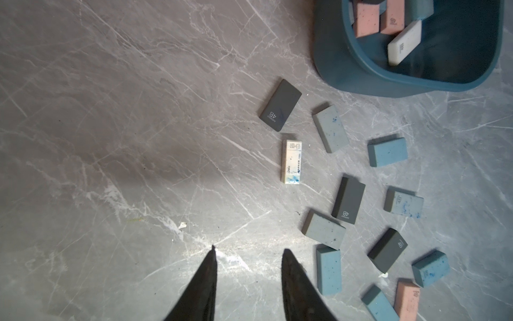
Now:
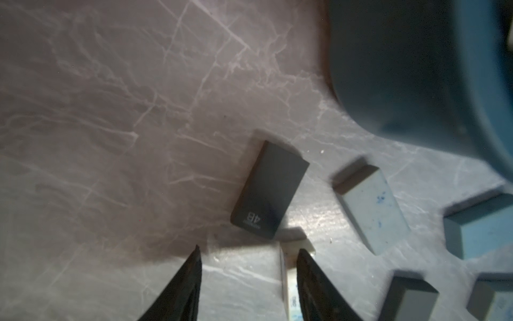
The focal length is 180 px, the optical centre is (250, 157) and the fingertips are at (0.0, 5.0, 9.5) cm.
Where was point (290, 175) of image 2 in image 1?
[292, 97]
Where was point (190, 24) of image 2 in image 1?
[253, 22]
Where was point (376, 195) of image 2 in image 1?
[332, 117]
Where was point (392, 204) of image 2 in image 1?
[340, 124]
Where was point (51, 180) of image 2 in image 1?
[169, 77]
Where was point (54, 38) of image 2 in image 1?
[192, 13]
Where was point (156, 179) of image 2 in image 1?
[223, 90]
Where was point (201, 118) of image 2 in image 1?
[251, 64]
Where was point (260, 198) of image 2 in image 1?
[276, 106]
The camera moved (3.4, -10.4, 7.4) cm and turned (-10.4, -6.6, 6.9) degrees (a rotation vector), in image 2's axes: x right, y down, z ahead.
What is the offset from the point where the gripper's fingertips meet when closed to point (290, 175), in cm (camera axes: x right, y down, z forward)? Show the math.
Match in image 1: (292, 97)
Lens distortion: small, but non-square pixels can throw off triangulation
Estimated depth ~ 9.2 cm
Right of the camera = (x - centre x) * depth / focal length = (290 - 250) * 9.2 / 180 = 2.0 cm
Down from the camera = (y - centre y) * depth / focal length = (175 - 157) * 9.2 / 180 = 0.9 cm
From the fingertips = (right, down, depth) - fingertips = (2.0, 0.9, 9.2) - (0.0, 5.0, 9.5) = (2.0, -4.1, -0.3) cm
Is that point where the fingertips would close? no
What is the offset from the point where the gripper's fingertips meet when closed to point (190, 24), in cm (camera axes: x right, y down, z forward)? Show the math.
Match in image 1: (253, 22)
Lens distortion: small
Without the rotation = (253, 22) rotated by (10.4, 6.6, -6.9) degrees = (255, -39)
Parallax in x = 255 - 190 = 65 px
Pixels from centre = 255 - 250 = 5 px
Depth = (focal length * move right - pixels from centre * move ahead) / parallax = (180 * 3.4 - 5 * 7.4) / 65 = (612 - 37) / 65 = 575 / 65 = 8.8 cm
Right of the camera ~ -3.0 cm
Down from the camera ~ -6.1 cm
From the fingertips = (right, down, depth) - fingertips = (-3.0, -6.1, 8.8) - (0.0, 5.0, 9.5) = (-3.0, -11.1, -0.7) cm
Is that point where the fingertips would close? no
